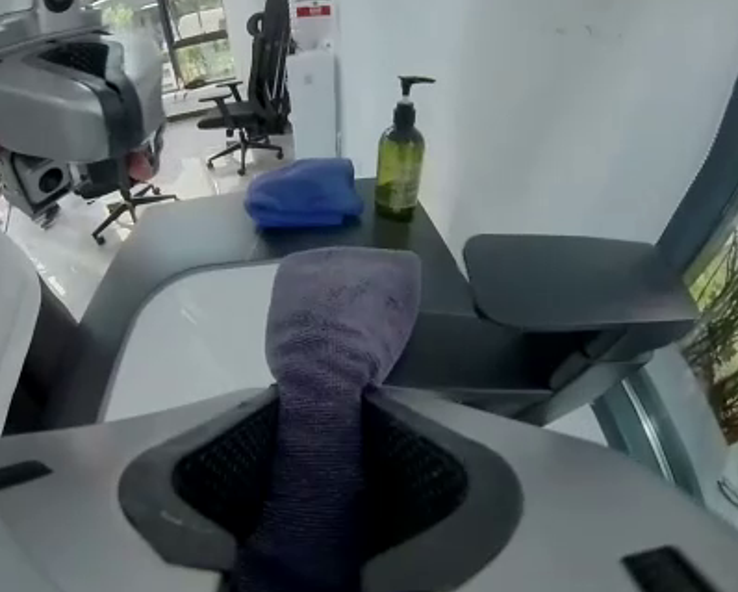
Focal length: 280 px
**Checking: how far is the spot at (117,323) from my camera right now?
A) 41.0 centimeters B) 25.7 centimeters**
B

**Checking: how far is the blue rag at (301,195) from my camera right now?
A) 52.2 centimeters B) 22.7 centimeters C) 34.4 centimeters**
C

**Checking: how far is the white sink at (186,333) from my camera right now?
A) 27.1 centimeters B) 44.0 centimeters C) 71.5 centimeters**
A

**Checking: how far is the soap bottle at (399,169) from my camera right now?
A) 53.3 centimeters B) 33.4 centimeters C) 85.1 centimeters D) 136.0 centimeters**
B

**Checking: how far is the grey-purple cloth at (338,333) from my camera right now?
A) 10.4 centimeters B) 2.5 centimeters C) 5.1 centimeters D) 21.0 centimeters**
A

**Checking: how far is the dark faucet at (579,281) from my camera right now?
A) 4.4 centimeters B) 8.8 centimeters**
B

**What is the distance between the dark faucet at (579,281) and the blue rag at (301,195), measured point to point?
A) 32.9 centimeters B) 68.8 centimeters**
A

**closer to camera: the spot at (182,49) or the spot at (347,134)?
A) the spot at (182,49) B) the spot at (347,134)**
B

